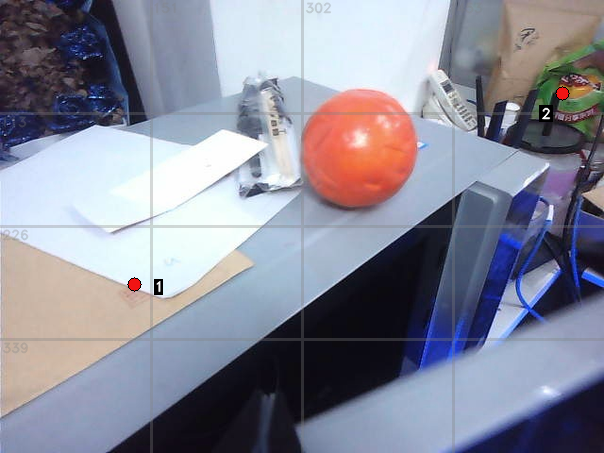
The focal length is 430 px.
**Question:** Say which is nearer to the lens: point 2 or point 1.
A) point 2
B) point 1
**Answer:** B

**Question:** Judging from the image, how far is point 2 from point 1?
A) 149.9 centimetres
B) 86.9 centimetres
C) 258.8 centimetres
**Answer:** B

